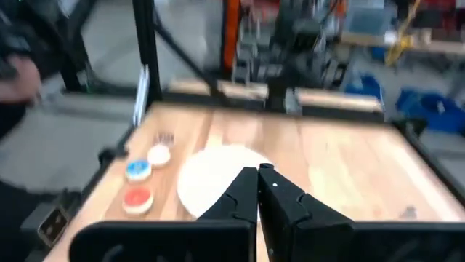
[request] From where the fingers are now, what move reaches the white plate at pixel column 218, row 178? Give all three directions. A rough figure will do.
[reply] left 41 millimetres / down 190 millimetres / forward 303 millimetres
[request] teleop check: sideways distance from claw to the mini donuts at pixel column 137, row 169? A rough figure will do.
[reply] left 197 millimetres
[request] How far into the scene is the mini donuts at pixel column 137, row 169, counting from the camera? A rough figure will do.
[reply] 454 millimetres
